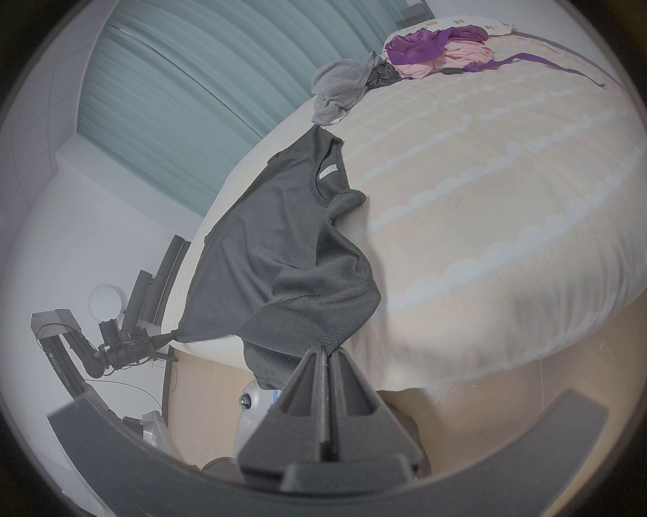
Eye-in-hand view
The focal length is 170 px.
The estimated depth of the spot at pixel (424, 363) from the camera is 3.8 inches.
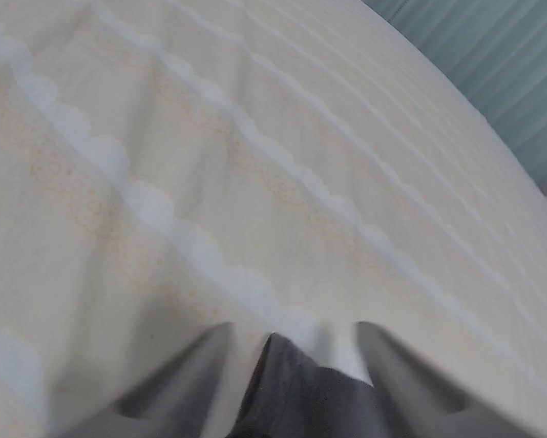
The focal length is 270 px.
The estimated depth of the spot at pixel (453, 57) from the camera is 40.7 inches.
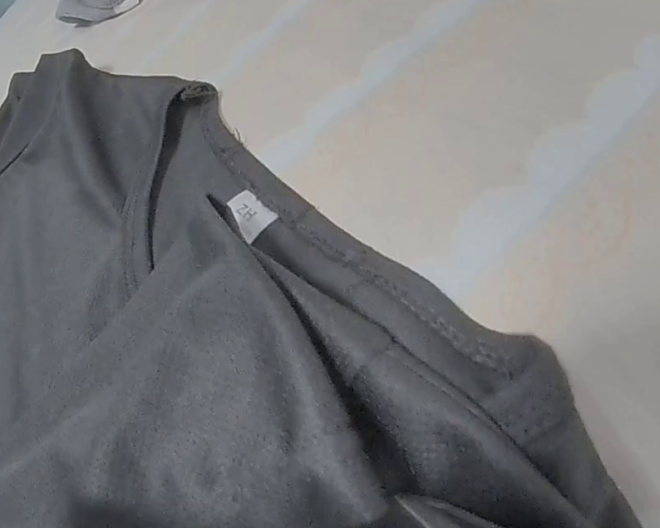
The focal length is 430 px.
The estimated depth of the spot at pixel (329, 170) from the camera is 5.7 inches.
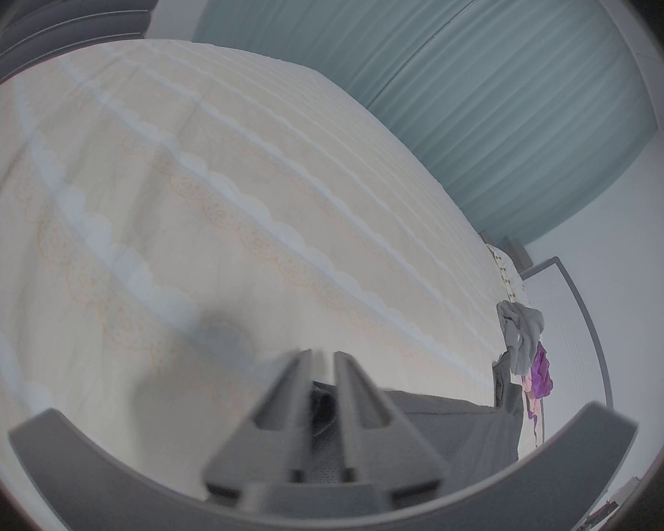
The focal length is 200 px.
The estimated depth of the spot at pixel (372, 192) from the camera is 10.3 inches.
